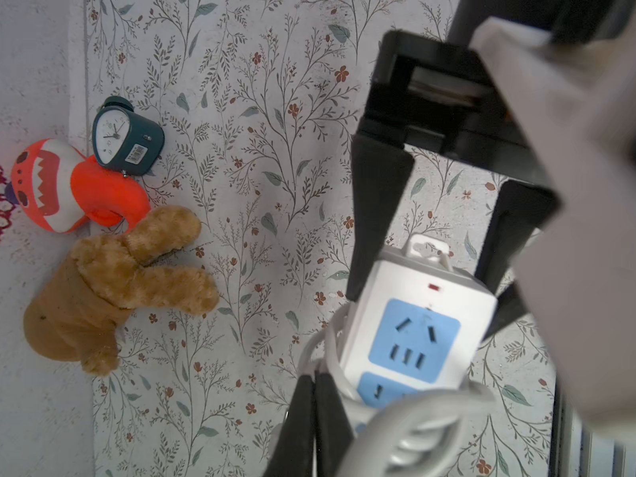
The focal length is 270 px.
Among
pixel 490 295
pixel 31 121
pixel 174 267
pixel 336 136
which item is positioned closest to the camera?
pixel 490 295

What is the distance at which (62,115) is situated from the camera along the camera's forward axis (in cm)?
46.7

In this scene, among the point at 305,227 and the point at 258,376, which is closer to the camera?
the point at 305,227

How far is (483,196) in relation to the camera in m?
0.305

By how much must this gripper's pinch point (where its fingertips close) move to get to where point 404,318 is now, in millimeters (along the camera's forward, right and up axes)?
(25, 37, 16)

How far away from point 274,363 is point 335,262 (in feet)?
0.556

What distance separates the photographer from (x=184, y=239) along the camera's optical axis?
15.17 inches

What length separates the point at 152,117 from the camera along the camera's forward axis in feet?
1.400

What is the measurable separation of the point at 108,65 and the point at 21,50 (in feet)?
0.369

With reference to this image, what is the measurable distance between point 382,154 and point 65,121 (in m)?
0.617

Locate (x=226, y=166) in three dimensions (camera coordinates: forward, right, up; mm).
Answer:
(396, -135, 99)

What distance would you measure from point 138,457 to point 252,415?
260 millimetres

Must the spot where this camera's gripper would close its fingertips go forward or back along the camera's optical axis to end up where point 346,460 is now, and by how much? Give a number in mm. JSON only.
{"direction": "back", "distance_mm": 37}

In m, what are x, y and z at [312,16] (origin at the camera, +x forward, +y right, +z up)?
(0.345, -0.007, 0.271)

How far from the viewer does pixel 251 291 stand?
0.396 meters

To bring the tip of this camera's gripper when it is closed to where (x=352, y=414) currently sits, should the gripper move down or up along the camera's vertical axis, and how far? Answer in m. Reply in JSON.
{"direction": "down", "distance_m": 0.024}

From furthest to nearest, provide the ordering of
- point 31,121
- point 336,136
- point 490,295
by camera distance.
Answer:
point 31,121 > point 336,136 > point 490,295

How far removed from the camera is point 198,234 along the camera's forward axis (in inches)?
16.06

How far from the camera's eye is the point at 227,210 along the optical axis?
1.314 ft

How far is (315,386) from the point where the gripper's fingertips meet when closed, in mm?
11

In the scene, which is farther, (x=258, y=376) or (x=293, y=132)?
(x=258, y=376)

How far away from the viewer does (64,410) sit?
469 mm

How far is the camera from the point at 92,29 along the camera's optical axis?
452mm

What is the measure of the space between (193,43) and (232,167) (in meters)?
0.182

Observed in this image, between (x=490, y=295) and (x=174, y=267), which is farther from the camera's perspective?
(x=174, y=267)

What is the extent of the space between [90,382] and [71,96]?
0.485 m

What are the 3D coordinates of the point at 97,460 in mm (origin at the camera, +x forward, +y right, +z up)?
(520, -418, -397)
